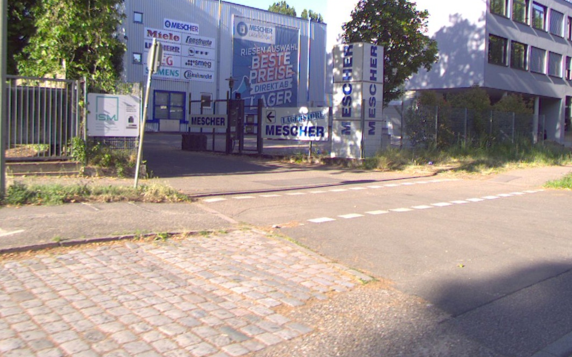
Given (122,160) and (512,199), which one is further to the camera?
(122,160)

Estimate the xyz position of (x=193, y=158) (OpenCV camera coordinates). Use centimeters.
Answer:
(-354, -74, 2003)

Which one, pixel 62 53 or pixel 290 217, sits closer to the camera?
pixel 290 217

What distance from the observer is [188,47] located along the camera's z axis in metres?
45.9

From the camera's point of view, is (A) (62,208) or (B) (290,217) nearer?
(A) (62,208)

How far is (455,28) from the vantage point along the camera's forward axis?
127ft

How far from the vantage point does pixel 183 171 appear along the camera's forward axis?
48.9 feet

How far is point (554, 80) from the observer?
4392 cm

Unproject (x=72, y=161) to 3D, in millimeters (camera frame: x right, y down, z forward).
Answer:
(-5006, -371, 12148)

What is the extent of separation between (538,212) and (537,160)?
12.0 m

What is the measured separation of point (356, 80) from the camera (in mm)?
19857

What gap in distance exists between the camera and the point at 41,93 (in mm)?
11658

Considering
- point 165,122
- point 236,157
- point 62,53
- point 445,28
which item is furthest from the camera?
point 165,122

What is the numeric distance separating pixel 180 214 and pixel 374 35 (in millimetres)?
15791

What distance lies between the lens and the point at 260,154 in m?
22.4

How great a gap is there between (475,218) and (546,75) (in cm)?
3856

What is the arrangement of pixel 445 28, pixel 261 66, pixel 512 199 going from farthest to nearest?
pixel 261 66
pixel 445 28
pixel 512 199

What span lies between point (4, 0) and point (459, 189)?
35.1ft

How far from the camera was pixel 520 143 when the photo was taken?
2716 cm

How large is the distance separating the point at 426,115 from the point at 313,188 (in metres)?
12.7

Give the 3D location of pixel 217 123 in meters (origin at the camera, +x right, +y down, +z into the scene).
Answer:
(-3.10, -2.39, 23.81)

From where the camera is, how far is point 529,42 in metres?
40.6

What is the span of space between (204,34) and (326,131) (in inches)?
1175
